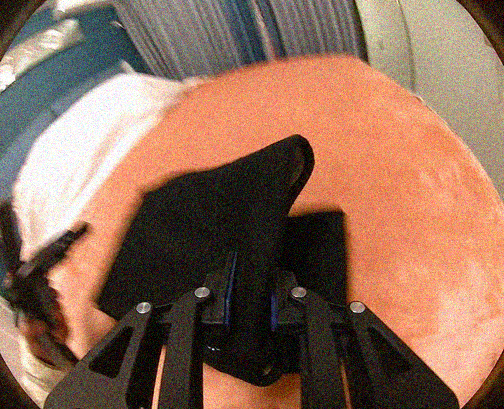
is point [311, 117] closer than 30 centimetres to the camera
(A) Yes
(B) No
(B)
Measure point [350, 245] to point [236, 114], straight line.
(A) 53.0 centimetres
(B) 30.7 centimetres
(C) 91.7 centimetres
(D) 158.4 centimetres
(A)
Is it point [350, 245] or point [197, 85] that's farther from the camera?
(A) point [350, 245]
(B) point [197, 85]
(B)
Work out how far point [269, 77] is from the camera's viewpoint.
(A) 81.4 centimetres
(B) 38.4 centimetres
(A)
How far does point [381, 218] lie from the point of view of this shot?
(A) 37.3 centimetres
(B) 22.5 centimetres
(B)
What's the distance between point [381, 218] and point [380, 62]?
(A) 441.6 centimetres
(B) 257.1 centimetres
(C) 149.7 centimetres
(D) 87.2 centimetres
(B)
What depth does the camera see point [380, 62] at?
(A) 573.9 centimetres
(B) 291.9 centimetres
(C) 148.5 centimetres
(C)
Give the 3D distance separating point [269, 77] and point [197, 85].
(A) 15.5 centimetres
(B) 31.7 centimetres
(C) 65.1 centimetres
(C)
